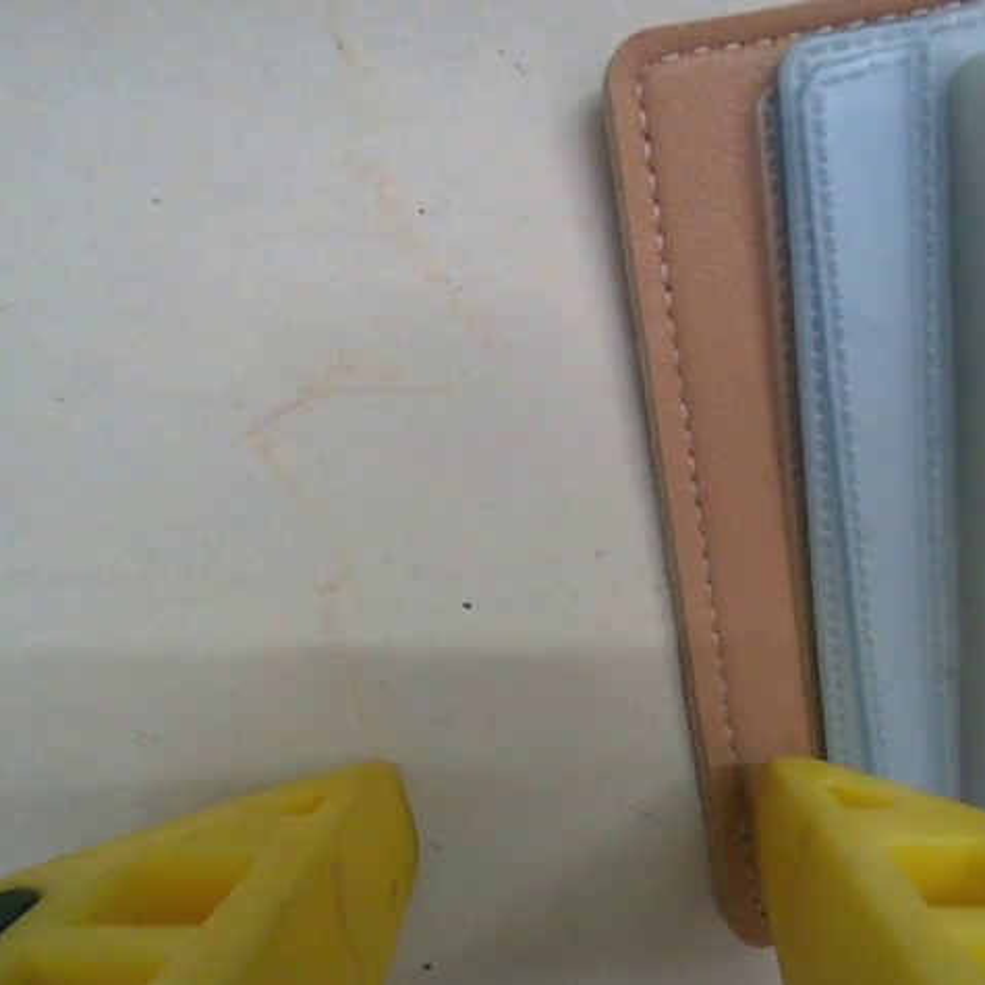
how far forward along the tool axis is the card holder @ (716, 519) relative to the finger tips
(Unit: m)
0.010

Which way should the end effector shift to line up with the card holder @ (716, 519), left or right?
right

